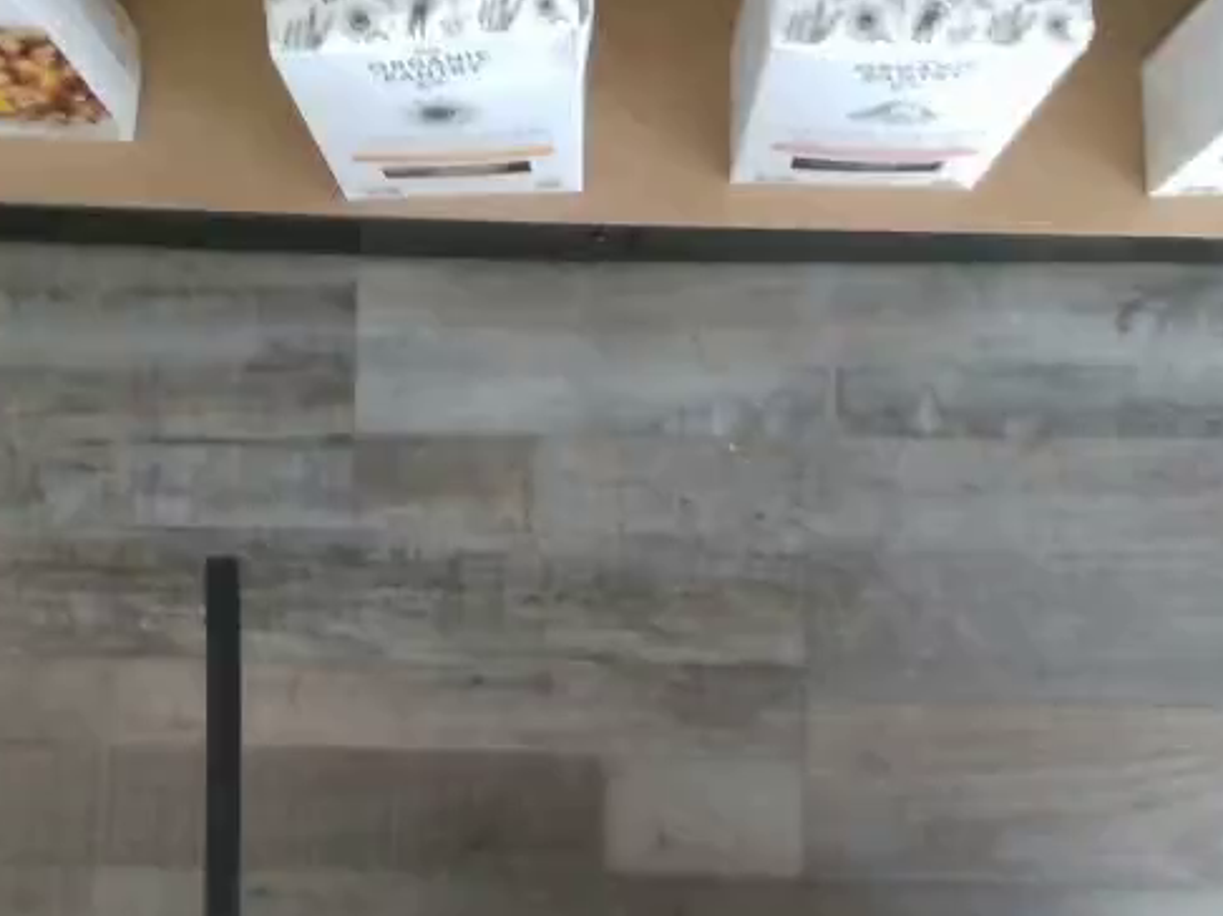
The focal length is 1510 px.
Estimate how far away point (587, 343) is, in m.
0.83
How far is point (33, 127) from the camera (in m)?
0.75
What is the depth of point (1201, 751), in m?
0.81
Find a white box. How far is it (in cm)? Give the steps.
Position in the image: (431, 81)
Edge pixels: (288, 90), (585, 90)
Span in the image = 585 - 288 = 297 px
Actual span: about 12.2 cm
Depth = focal length * actual span / span in the image = 1510 * 12.2 / 297 = 62.0 cm
